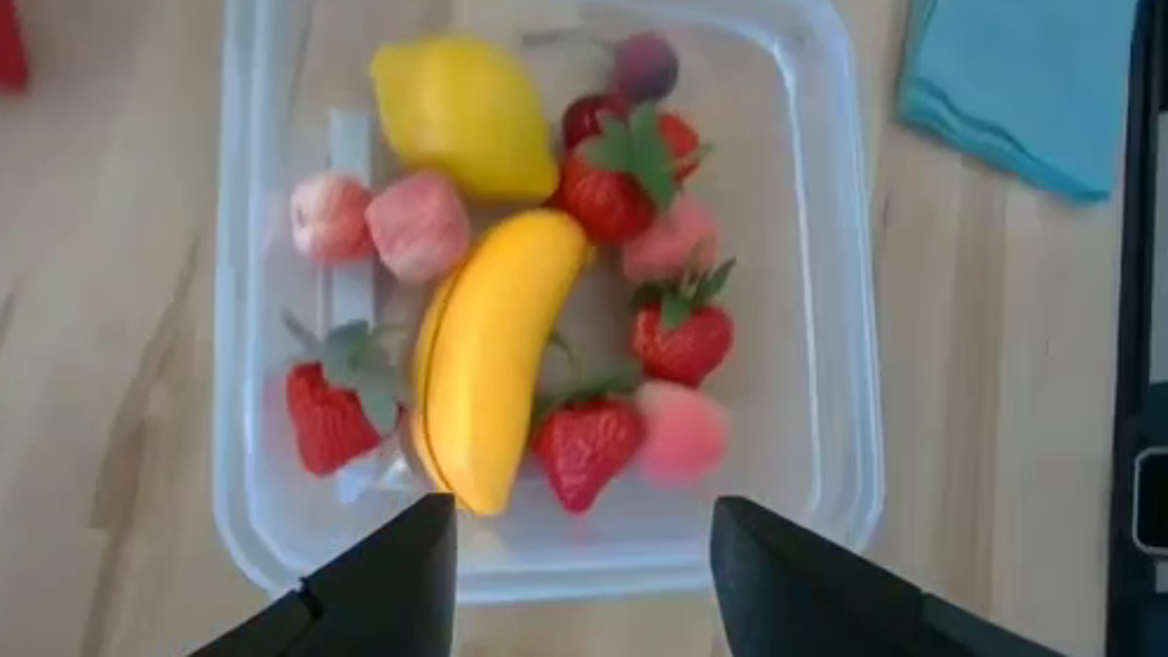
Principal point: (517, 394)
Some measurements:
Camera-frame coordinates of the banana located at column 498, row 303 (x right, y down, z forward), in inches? (-0.2, -1.0, 8.4)
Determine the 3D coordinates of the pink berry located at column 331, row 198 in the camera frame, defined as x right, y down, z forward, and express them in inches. (-2.0, -2.2, 8.3)
